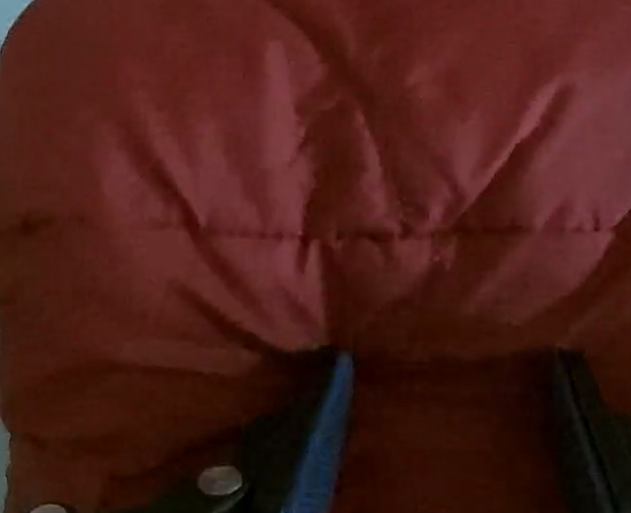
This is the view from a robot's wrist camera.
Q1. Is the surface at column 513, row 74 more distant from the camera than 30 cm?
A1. No.

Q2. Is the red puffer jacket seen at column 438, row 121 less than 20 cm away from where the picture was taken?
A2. Yes.

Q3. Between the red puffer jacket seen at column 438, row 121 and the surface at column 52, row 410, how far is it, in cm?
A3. 9.2 cm.

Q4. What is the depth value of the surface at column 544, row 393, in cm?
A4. 10.7 cm.

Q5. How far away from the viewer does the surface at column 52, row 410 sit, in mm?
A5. 107 mm.

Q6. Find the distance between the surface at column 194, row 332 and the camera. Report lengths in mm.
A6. 109 mm.

